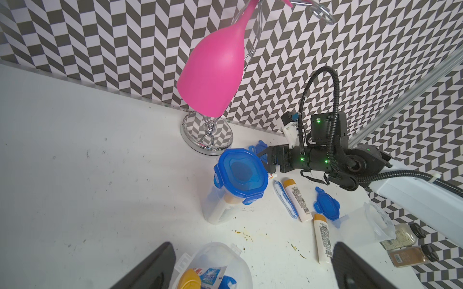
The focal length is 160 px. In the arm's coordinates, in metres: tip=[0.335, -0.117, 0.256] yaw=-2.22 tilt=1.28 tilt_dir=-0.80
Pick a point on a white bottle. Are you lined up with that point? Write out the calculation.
White bottle: at (293, 192)
Where the gripper would land if lowered straight down: (197, 281)
Offset right in the image ~ 0.255 m
Offset up in the image ~ 0.225 m
Image right, in the arm's axes = (cos(yaw), sin(yaw)) = (cos(-2.22), sin(-2.22)) = (-0.605, -0.797)
Image up, in the arm's axes = (-sin(yaw), cos(yaw)) = (0.797, -0.605)
Move = offset right * image right + offset up * image up = 0.255 * (-0.605, -0.797) + 0.225 * (0.797, -0.605) = (0.025, -0.339) m
Target = tip + move = (0.335, -0.117) + (0.025, -0.339) = (0.360, -0.456) m
Length of the move = sqrt(0.025**2 + (-0.339)**2) = 0.340 m
Lined up (within 0.02 m)? 0.340 >= 0.02, so no
